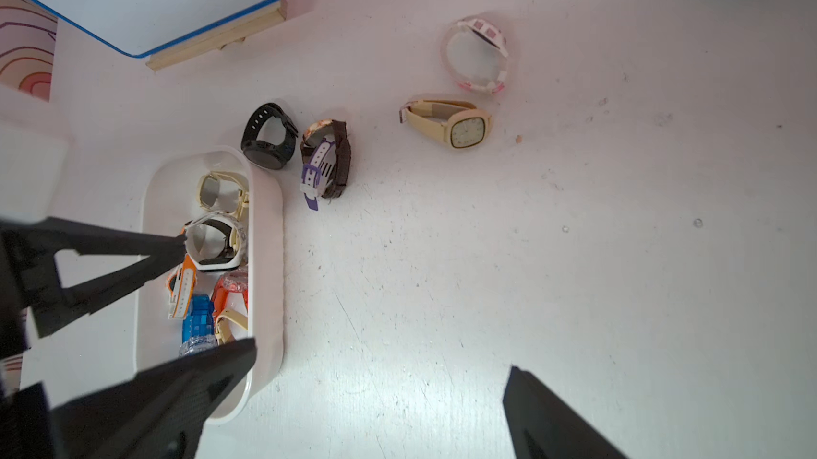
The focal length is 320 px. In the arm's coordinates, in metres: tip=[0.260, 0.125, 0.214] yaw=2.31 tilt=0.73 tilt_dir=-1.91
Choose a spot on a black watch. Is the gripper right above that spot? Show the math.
Black watch: at (271, 155)
Spot straight below the gripper: (457, 307)
Error right in the image ≈ -0.181 m
Error up in the image ≈ 0.140 m
Image right, in the arm's axes = (cos(yaw), sin(yaw)) = (cos(2.31), sin(2.31)) = (-0.674, 0.739)
Image up, in the arm's axes = (-sin(yaw), cos(yaw)) = (-0.739, -0.674)
Move = error right * image right + error up * image up = -0.181 * (-0.674, 0.739) + 0.140 * (-0.739, -0.674) = (0.019, -0.228) m
New position = tip + move = (0.260, 0.125) + (0.019, -0.228) = (0.279, -0.103) m
Distance to move = sqrt(0.019^2 + (-0.228)^2) = 0.229 m
Lined up (within 0.02 m)? 0.229 >= 0.02, so no
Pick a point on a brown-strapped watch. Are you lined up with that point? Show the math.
Brown-strapped watch: at (332, 127)
Spot straight below the gripper: (457, 307)
Error right in the image ≈ -0.107 m
Error up in the image ≈ 0.156 m
Image right, in the arm's axes = (cos(yaw), sin(yaw)) = (cos(2.31), sin(2.31)) = (-0.674, 0.739)
Image up, in the arm's axes = (-sin(yaw), cos(yaw)) = (-0.739, -0.674)
Move = error right * image right + error up * image up = -0.107 * (-0.674, 0.739) + 0.156 * (-0.739, -0.674) = (-0.043, -0.184) m
New position = tip + move = (0.260, 0.125) + (-0.043, -0.184) = (0.217, -0.059) m
Distance to move = sqrt((-0.043)^2 + (-0.184)^2) = 0.189 m
Lined up (within 0.02 m)? 0.189 >= 0.02, so no
